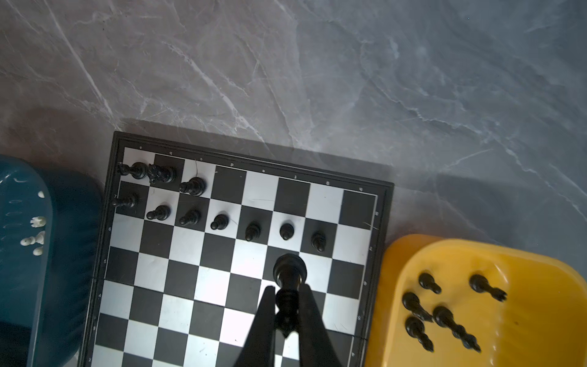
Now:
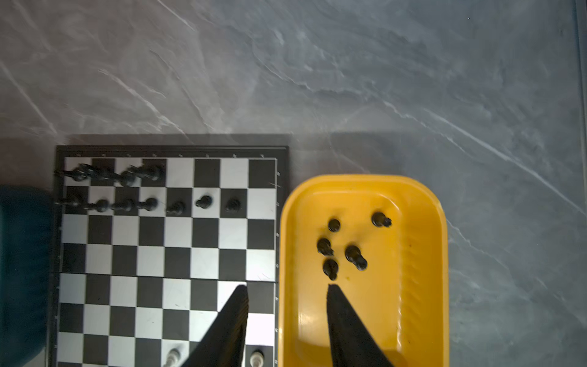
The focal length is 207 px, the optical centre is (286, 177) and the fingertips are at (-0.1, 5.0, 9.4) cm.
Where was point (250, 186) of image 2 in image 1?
[341, 222]
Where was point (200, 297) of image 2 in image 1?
[264, 336]
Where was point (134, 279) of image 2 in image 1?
[190, 302]
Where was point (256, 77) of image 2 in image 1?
[359, 91]
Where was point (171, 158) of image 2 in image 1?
[251, 172]
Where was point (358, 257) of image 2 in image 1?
[464, 331]
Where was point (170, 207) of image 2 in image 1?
[243, 229]
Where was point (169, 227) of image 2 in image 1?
[238, 251]
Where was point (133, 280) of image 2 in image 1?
[189, 303]
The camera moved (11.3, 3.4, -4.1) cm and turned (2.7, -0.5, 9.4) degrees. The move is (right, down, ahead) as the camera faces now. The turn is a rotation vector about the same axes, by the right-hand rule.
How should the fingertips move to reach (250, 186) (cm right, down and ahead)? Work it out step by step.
Same point in image 1: (341, 222)
Lens distortion: small
Corrected for the turn = (341, 222) rotated by (-2.7, 0.5, -9.4) degrees = (351, 222)
Disparity in x = 351 − 250 = 101 px
Pixels from centre = 351 − 286 = 65 px
Depth = (focal length × move right − pixels from centre × move ahead) / disparity = (207 × 11.3 − 65 × (-4.1)) / 101 = (2339.1 − (-266.5)) / 101 = 2605.6 / 101 = 25.8 cm
Right of the camera ≈ -4.6 cm
Down from the camera ≈ 1.0 cm
Offset = (right, down, depth) − fingertips = (-4.6, 1.0, 25.8) − (-0.1, 5.0, 9.4) = (-4.5, -4.0, 16.4) cm
Would closing now pinch that exact spot? no
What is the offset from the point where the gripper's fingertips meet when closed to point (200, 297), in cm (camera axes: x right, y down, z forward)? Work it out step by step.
Same point in image 1: (264, 336)
Lens distortion: small
Corrected for the turn = (264, 336) rotated by (-2.7, 0.5, -9.4) degrees = (293, 353)
Disparity in x = 293 − 200 = 93 px
Pixels from centre = 293 − 286 = 7 px
Depth = (focal length × move right − pixels from centre × move ahead) / disparity = (207 × 11.3 − 7 × (-4.1)) / 93 = (2339.1 − (-28.7)) / 93 = 2367.8 / 93 = 25.5 cm
Right of the camera ≈ -10.7 cm
Down from the camera ≈ 13.8 cm
Offset = (right, down, depth) − fingertips = (-10.7, 13.8, 25.5) − (-0.1, 5.0, 9.4) = (-10.6, 8.8, 16.1) cm
Would closing now pinch that exact spot? no
